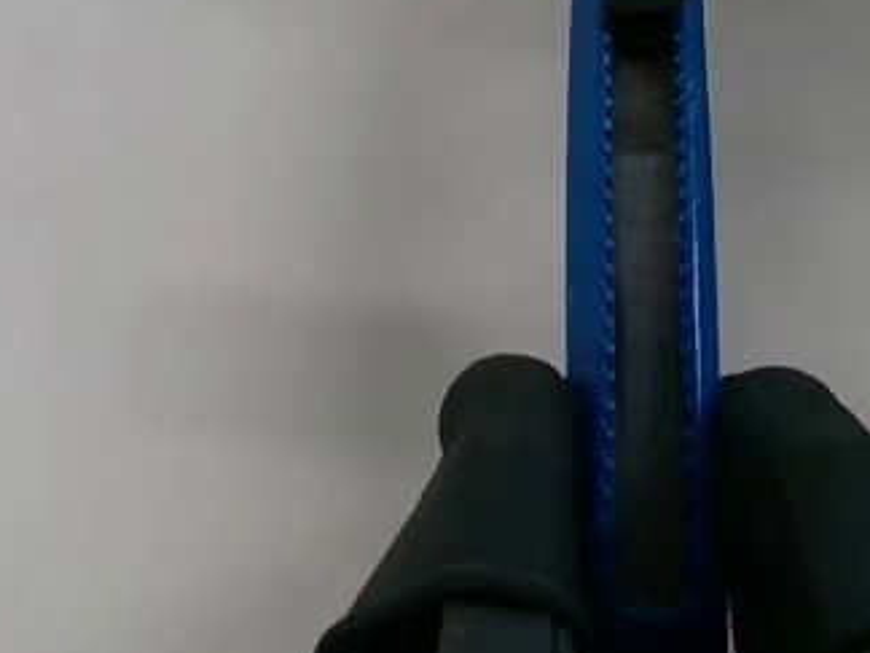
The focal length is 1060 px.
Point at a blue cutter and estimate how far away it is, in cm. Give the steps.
Location: (640, 194)
Opposite edges: (567, 257), (712, 253)
Apparent span = sqrt((712 - 567)**2 + (257 - 253)**2) = 145 px
Physical span ~ 1.3 cm
Distance = focal length * physical span / apparent span = 1060 * 1.3 / 145 = 9.5 cm
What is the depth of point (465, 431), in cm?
8.4
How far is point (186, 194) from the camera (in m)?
0.15
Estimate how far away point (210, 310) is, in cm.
14.3
